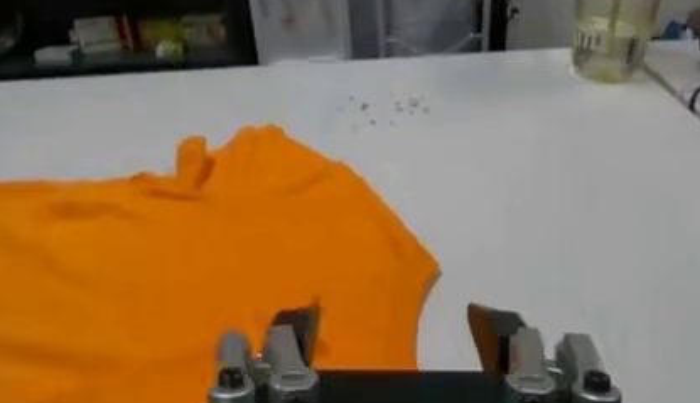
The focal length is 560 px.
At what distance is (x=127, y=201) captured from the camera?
48.5 centimetres

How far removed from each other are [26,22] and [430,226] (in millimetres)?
2127

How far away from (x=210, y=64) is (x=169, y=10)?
34.7 cm

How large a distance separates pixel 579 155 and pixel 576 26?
0.696 feet

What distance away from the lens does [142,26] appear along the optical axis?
1.974 m

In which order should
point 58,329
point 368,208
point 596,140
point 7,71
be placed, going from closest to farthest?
1. point 58,329
2. point 368,208
3. point 596,140
4. point 7,71

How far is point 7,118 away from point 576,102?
0.657m

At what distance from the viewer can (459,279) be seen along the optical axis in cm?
38.5

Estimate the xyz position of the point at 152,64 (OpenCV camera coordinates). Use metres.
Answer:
(-0.646, -0.448, 1.830)

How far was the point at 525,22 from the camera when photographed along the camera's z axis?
203.7 cm

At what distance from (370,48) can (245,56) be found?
493 millimetres

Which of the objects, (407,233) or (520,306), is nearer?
(520,306)

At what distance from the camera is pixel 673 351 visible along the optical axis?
0.318 metres

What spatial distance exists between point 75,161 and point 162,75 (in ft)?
0.745

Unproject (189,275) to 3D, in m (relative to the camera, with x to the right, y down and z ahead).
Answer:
(-0.114, 0.053, 0.402)

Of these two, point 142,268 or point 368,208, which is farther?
point 368,208

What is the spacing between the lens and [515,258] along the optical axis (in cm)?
39.7

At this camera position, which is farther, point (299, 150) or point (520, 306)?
point (299, 150)

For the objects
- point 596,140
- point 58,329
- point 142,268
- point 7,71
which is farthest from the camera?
point 7,71

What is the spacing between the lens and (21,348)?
0.351m

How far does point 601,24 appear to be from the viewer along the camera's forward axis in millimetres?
603

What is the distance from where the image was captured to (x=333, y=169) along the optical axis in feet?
1.645

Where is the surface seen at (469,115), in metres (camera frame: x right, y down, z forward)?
(0.128, -0.092, 0.588)
